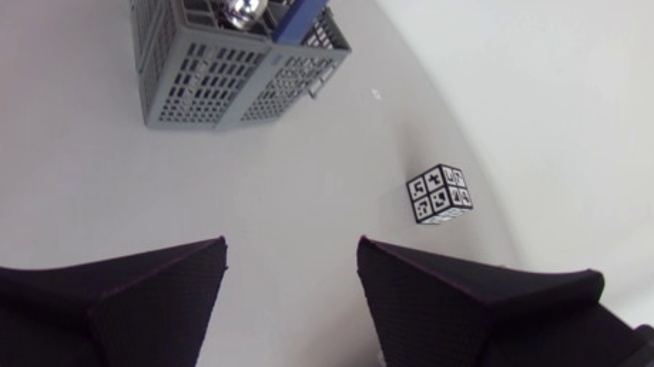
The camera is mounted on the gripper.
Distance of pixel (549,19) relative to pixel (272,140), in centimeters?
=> 61.3
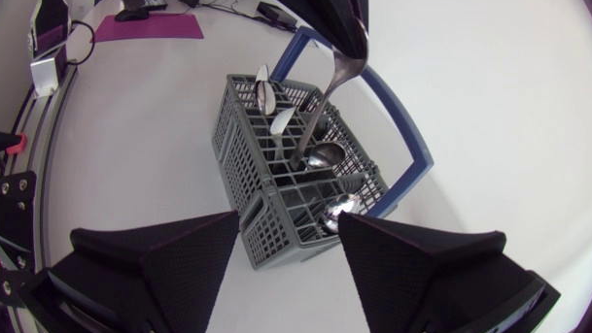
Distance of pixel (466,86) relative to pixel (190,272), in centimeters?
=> 75.3
